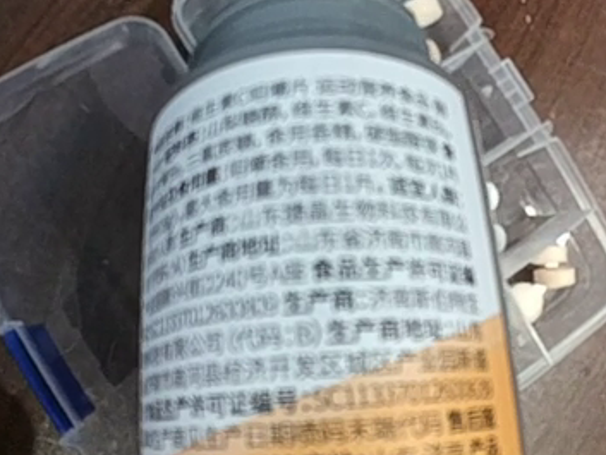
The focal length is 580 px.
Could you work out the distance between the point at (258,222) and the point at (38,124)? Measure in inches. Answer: About 4.3 in apart.
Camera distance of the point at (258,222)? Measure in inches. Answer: The point at (258,222) sits about 2.4 in away.
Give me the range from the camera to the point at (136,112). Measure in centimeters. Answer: 14.4 cm, roughly.
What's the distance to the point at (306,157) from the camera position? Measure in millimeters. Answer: 63 mm from the camera.
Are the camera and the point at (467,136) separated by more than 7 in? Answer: no
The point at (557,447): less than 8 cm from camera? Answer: no
